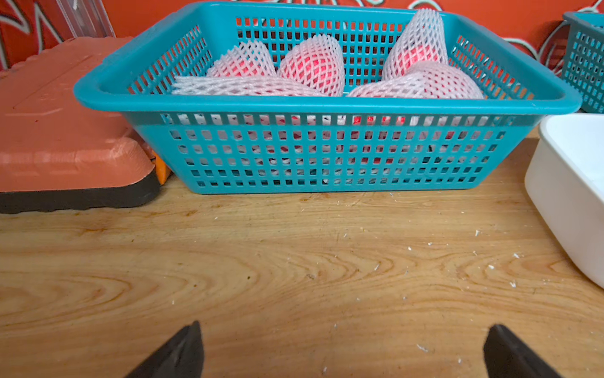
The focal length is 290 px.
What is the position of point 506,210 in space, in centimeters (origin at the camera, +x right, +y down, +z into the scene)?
(18.9, 1.8, 24.0)

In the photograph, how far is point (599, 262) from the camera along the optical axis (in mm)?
175

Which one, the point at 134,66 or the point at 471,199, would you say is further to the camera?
the point at 471,199

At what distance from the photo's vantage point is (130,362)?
184 millimetres

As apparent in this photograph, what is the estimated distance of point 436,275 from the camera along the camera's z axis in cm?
20.3

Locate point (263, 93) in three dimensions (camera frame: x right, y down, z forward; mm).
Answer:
(-30, -75, 242)

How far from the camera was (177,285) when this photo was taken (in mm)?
217

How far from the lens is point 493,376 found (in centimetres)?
8.4

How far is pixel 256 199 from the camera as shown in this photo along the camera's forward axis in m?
0.268

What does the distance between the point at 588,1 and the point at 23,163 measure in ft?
2.276

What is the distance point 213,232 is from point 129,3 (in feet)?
1.168

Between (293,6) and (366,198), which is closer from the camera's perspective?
(366,198)

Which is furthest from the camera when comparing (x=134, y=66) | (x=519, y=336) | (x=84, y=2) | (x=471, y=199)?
(x=84, y=2)

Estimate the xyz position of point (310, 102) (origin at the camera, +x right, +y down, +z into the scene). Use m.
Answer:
(0.007, -0.052, 0.180)

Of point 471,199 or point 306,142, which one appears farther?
point 471,199

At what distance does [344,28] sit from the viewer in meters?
0.350

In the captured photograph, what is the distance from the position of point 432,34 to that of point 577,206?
237mm

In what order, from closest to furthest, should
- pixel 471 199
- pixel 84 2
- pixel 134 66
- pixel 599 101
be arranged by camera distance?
1. pixel 134 66
2. pixel 471 199
3. pixel 599 101
4. pixel 84 2

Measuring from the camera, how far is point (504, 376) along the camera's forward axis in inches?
3.08

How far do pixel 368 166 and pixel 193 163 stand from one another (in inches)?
5.51

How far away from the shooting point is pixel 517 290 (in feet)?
0.618

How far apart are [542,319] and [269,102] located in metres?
0.224

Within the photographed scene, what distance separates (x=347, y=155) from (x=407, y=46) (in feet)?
0.625
